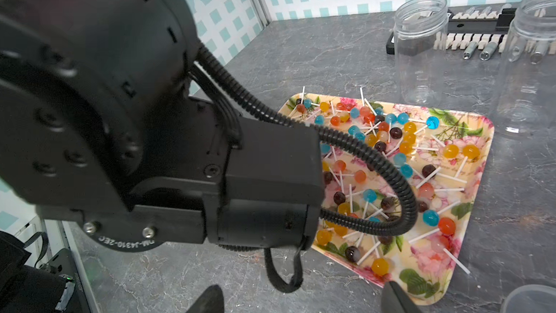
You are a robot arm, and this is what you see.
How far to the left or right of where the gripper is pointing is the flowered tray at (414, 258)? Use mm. 105 millimetres right.
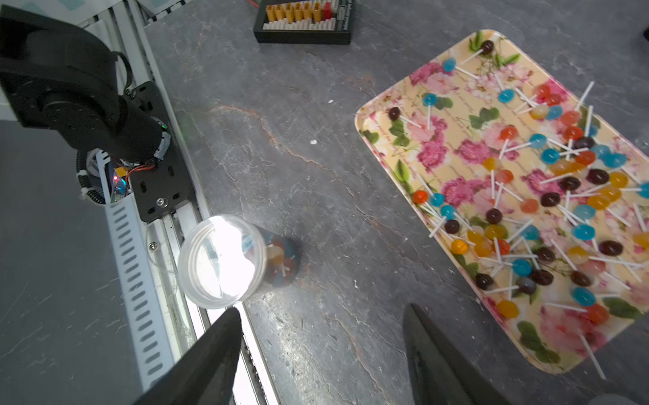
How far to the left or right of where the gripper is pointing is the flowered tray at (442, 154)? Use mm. 140 millimetres right.
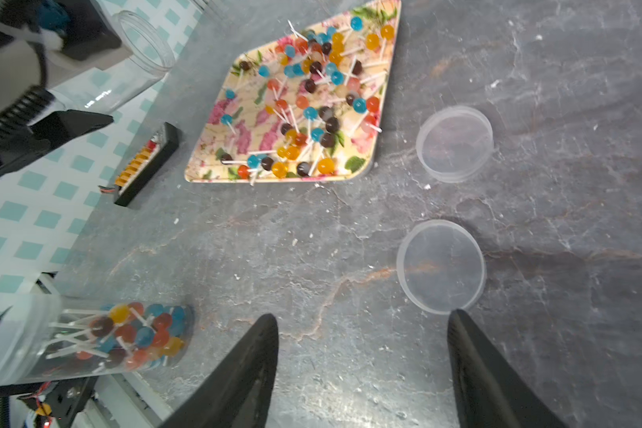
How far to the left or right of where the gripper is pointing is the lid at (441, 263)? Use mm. 54 millimetres right.
